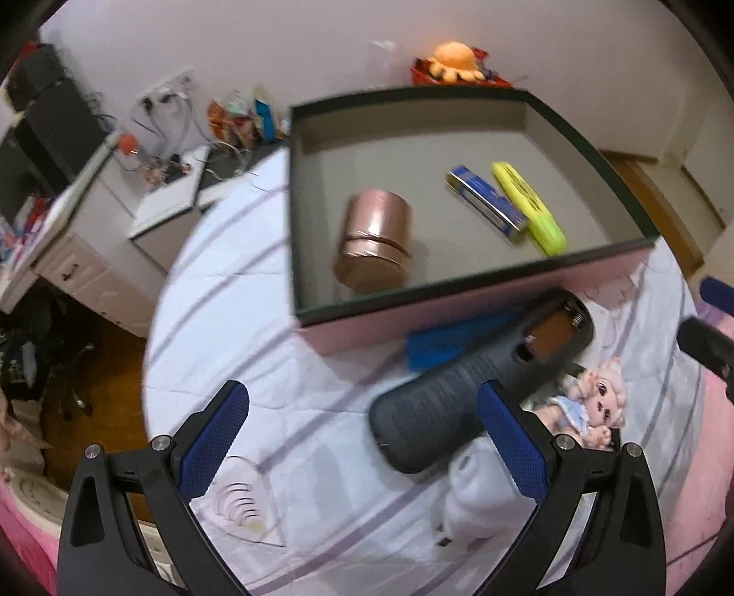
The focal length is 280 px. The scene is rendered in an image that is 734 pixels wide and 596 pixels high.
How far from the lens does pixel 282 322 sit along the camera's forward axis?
19.1 cm

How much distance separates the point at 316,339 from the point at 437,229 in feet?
0.413

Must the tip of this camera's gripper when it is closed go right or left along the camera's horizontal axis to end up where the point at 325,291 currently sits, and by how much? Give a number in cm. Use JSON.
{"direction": "left", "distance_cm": 2.4}

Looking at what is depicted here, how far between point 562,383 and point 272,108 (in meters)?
1.153

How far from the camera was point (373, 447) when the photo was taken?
0.487 ft

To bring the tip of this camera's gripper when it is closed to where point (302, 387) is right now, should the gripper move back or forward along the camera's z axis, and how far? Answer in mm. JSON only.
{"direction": "forward", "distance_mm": 39}

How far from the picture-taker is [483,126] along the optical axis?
26.9 cm

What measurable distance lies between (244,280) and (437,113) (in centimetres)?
26.9

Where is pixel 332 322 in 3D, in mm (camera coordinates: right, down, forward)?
(-14, 10, 140)

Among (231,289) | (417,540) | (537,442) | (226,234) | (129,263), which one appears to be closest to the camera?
(537,442)

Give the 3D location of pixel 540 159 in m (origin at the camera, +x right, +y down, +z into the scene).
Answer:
(0.203, -0.161, 0.241)

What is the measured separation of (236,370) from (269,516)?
0.102 metres

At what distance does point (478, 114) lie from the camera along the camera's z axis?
25.9 centimetres

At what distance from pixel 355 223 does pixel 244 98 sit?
975 mm

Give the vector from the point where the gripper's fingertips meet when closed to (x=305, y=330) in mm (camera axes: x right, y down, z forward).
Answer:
(-28, -20, 12)

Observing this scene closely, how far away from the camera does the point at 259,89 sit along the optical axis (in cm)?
73.5

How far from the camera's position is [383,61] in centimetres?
69.0

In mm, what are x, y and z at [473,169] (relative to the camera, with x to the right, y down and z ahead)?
(109, -128, 237)

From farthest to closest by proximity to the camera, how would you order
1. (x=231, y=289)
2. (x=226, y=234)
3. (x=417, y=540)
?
(x=226, y=234) → (x=231, y=289) → (x=417, y=540)

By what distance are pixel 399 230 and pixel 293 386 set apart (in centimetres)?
11.7

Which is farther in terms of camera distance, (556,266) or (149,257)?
(149,257)

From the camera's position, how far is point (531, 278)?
5.37 inches

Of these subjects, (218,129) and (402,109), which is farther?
(218,129)

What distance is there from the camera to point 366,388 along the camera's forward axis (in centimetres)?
16.5

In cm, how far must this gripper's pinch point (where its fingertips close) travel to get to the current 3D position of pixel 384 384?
4.1

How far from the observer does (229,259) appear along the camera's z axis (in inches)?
8.77

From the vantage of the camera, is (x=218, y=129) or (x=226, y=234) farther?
(x=218, y=129)
